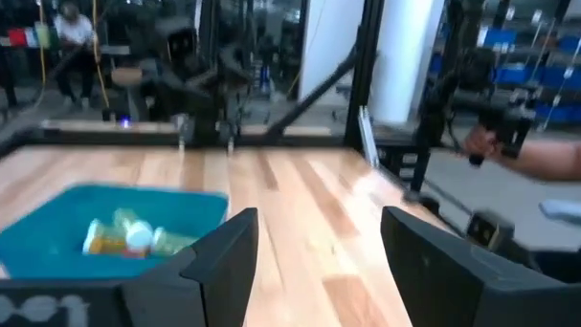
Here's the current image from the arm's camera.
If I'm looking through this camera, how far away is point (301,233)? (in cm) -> 43.0
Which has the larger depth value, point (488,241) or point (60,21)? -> point (60,21)
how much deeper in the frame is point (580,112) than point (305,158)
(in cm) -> 264.1
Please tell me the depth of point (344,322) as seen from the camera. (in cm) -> 29.3
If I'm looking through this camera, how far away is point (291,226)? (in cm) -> 44.7
